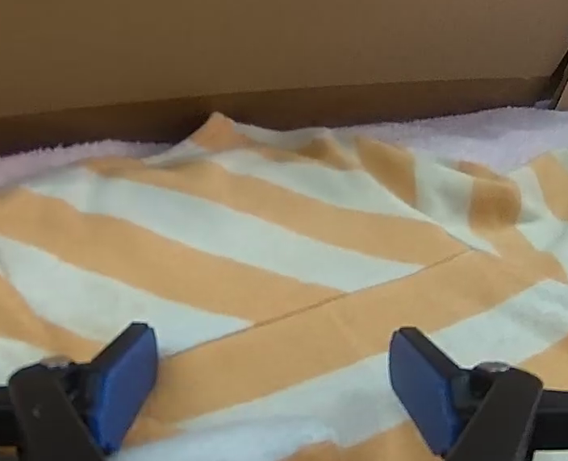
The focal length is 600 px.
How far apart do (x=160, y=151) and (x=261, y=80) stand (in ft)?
0.18

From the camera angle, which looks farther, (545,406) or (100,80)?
(100,80)

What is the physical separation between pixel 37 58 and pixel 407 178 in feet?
0.51

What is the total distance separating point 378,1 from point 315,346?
6.55 inches

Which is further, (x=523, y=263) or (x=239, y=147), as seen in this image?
(x=239, y=147)

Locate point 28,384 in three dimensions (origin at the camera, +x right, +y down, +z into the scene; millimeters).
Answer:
(-42, 26, 92)

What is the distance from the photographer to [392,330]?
7.06 inches

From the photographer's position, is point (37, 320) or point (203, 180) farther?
point (203, 180)

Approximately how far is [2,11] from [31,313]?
10.6cm

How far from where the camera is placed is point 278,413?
0.479ft

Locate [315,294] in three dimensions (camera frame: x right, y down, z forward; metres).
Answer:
(0.010, 0.020, 0.187)

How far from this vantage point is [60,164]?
22.1cm

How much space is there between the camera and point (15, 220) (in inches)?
7.02

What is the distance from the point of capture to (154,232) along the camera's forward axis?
19.3 centimetres

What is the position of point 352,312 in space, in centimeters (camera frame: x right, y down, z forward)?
(2.1, 2.5, 18.2)

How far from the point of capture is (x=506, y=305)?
0.638 ft

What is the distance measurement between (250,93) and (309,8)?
4.6cm

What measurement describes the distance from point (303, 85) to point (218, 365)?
6.22 inches

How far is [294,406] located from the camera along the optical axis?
152mm

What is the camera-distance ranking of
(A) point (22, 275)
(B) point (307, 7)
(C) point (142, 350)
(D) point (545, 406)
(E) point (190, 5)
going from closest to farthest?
(D) point (545, 406)
(C) point (142, 350)
(A) point (22, 275)
(E) point (190, 5)
(B) point (307, 7)

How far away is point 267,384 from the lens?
156 mm

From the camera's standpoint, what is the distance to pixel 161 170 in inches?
8.71

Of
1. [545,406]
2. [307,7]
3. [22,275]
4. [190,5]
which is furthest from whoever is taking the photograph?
[307,7]
